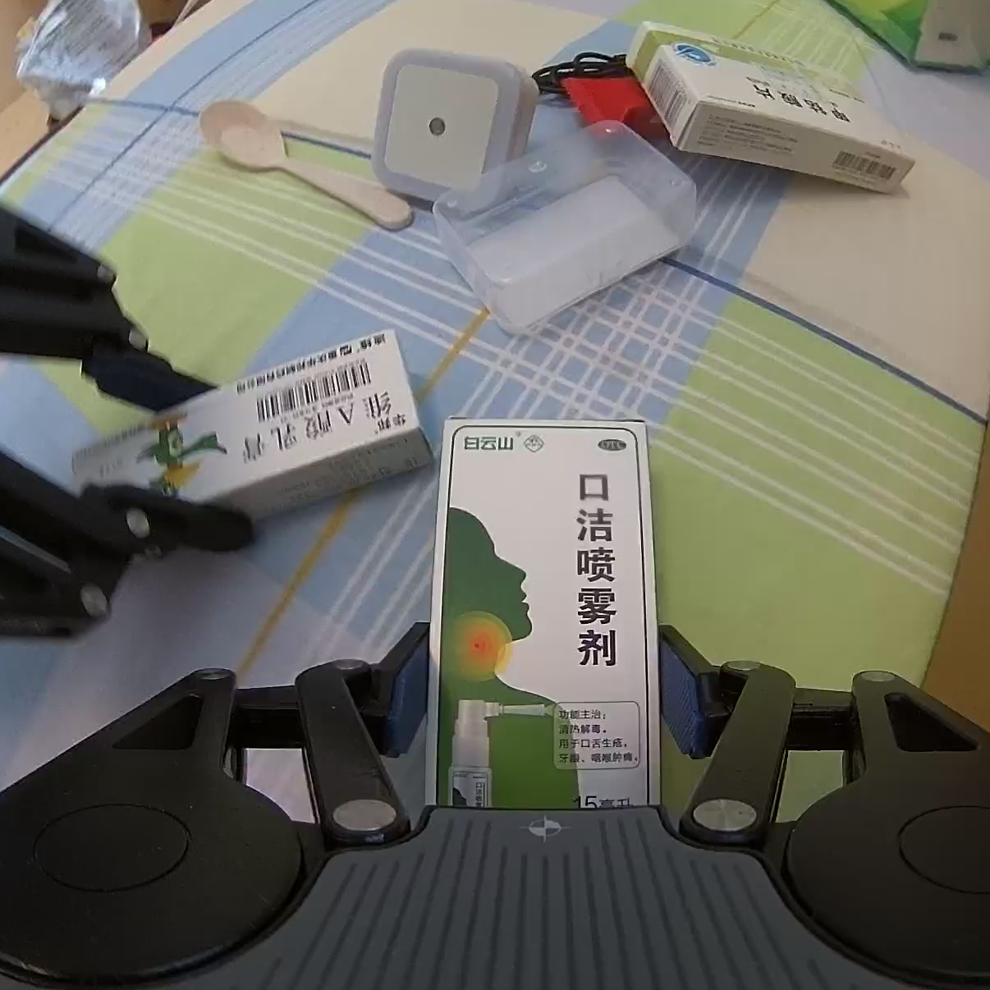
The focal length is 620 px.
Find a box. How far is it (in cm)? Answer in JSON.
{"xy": [543, 713], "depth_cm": 12.2}
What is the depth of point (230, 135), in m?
0.256
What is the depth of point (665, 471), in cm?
19.1
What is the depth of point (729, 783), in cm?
6.1
